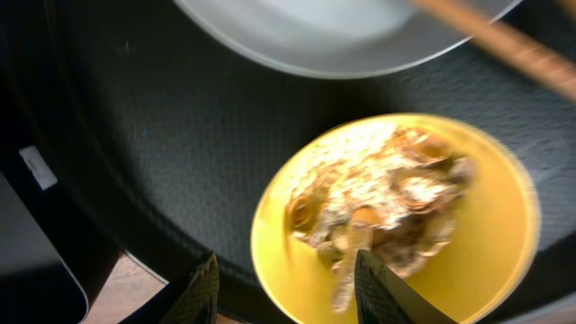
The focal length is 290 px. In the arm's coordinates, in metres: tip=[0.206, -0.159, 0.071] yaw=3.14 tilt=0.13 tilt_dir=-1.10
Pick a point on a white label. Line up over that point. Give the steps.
White label: pixel (47, 180)
Spot straight below the gripper: (295, 181)
Offset right in the picture ~ -0.137 m
Offset up in the picture ~ 0.000 m
Picture right, in the arm's axes = (cos(yaw), sin(yaw)) = (cos(3.14), sin(3.14)) = (-1.000, 0.002)
Picture up, in the arm's axes = (-sin(yaw), cos(yaw)) = (-0.002, -1.000)
Move = offset right * picture right + offset up * picture up = -0.137 * (-1.000, 0.002) + 0.000 * (-0.002, -1.000) = (0.137, 0.000) m
Target = tip + move = (0.206, -0.159) + (0.137, 0.000) = (0.343, -0.159) m
Length of the move = sqrt(0.137**2 + 0.000**2) = 0.137 m
Lined up before the move (within 0.02 m)? 0.137 >= 0.02, so no
